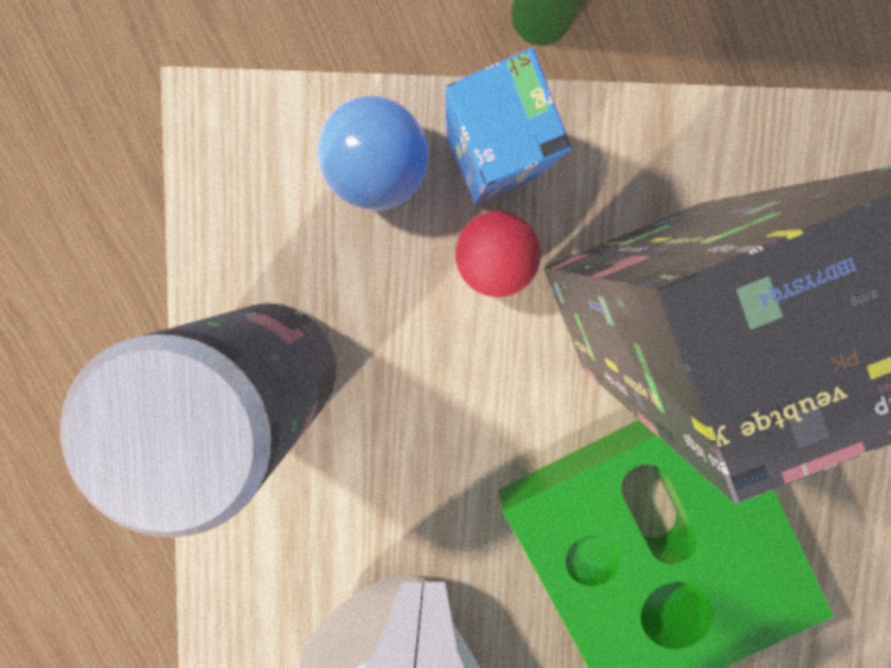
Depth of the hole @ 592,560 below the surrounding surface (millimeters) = 6
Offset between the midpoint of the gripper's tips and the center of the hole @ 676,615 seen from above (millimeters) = 150
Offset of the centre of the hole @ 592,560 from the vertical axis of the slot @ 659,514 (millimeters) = 39
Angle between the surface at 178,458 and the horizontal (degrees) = 0
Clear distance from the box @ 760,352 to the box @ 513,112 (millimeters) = 41
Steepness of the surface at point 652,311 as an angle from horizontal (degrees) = 90
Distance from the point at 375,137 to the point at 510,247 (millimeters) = 72
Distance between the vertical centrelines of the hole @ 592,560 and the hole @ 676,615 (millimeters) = 51
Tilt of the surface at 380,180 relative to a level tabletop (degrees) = 37
